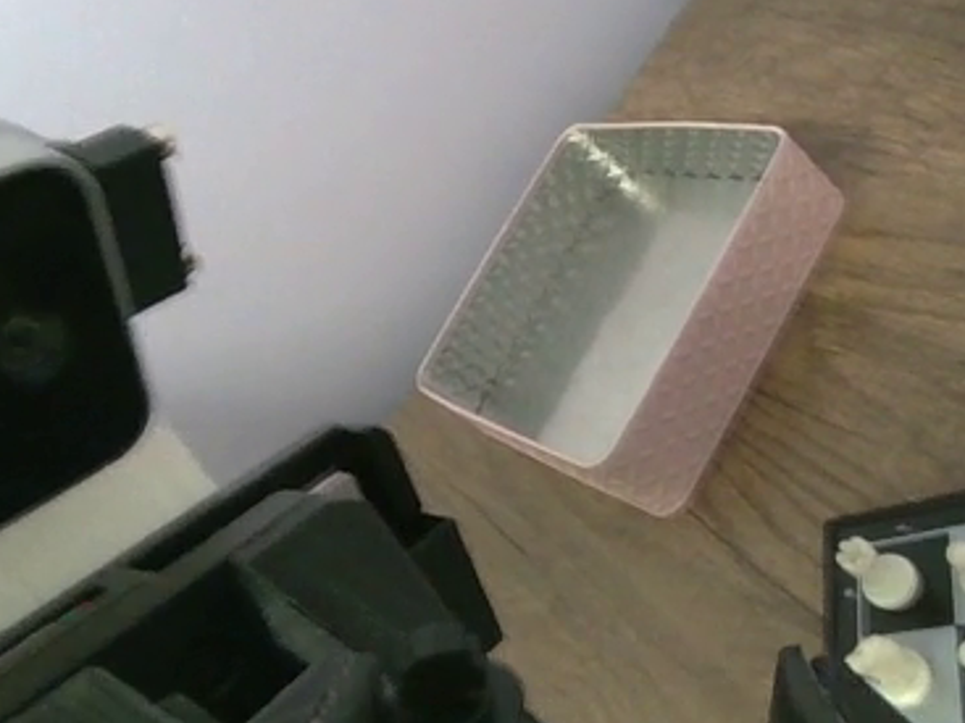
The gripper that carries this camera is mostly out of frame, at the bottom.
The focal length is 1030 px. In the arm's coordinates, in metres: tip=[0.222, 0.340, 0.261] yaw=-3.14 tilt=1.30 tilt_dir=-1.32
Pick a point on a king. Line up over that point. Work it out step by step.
King: pixel (890, 579)
Where the gripper would land: (577, 717)
Gap right in the image: about -0.055 m (measured parallel to the ground, though from here the point appears right of the landing spot)
Gap up in the image: about 0.135 m
Image right, in the arm's axes = (cos(yaw), sin(yaw)) = (cos(-3.14), sin(-3.14)) = (-1.000, -0.002)
Image up, in the arm's axes = (-sin(yaw), cos(yaw)) = (0.002, -1.000)
Move = gap right * image right + gap up * image up = -0.055 * (-1.000, -0.002) + 0.135 * (0.002, -1.000) = (0.055, -0.135) m
New position = tip + move = (0.222, 0.340) + (0.055, -0.135) = (0.277, 0.205) m
Distance to move = sqrt(0.055^2 + (-0.135)^2) = 0.146 m
Lined up already (within 0.02 m)? 0.146 >= 0.02, so no
